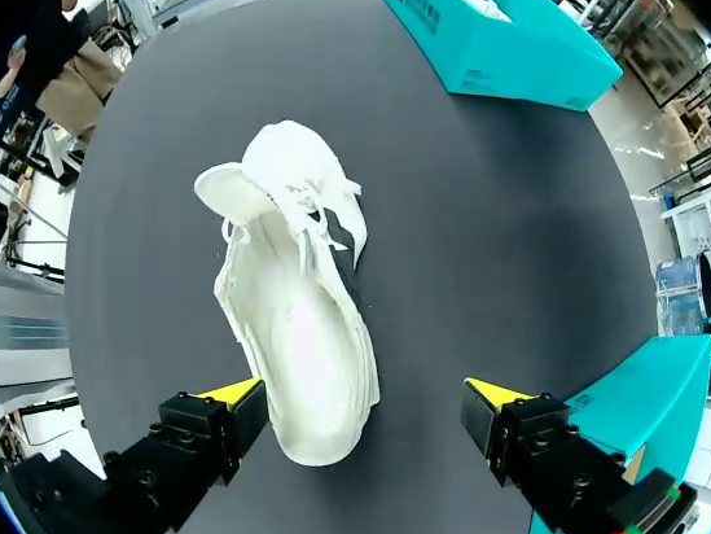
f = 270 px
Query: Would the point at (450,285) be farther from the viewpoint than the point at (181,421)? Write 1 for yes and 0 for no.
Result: 1
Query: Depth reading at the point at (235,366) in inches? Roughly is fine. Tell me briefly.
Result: Maybe 9 inches.
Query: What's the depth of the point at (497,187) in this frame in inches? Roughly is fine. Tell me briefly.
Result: Looks like 11 inches.
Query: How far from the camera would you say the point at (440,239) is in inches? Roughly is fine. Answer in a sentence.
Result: It's about 10 inches away.
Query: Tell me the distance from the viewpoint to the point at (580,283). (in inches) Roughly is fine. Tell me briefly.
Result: 10 inches or so.
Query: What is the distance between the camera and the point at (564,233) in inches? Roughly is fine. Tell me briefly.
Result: About 10 inches from the camera.
